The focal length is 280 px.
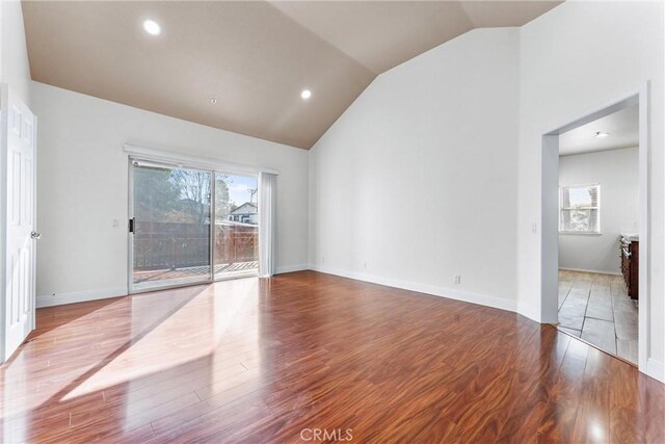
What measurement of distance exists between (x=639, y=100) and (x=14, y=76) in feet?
18.1

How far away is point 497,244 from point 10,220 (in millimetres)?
5115

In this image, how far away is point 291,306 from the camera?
3875 mm

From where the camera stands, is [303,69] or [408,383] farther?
[303,69]

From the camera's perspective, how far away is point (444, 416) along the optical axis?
1.66m

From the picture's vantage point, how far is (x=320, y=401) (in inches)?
70.6

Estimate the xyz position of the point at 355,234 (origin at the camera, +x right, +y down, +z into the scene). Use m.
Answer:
(0.48, 0.25, 5.74)

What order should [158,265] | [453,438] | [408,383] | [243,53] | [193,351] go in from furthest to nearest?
[158,265] > [243,53] > [193,351] > [408,383] > [453,438]

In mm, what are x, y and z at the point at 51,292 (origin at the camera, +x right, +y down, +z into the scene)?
(-3695, 929, 3705)

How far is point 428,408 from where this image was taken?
1.73m

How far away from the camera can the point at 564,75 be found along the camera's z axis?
2914 mm

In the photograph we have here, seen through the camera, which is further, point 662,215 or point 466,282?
point 466,282

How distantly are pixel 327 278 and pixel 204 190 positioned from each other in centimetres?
291

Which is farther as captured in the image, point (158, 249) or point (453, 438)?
point (158, 249)

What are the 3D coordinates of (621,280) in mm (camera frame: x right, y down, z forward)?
(5815, 1169, 5664)

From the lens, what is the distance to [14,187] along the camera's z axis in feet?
7.97

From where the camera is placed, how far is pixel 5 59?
8.06ft

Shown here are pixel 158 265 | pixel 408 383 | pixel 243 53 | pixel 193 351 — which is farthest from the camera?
pixel 158 265

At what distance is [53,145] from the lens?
12.2ft

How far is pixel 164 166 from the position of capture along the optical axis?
15.3 ft

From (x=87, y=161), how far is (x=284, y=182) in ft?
11.0

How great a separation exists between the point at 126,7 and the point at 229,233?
11.8ft

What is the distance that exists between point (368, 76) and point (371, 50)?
779mm
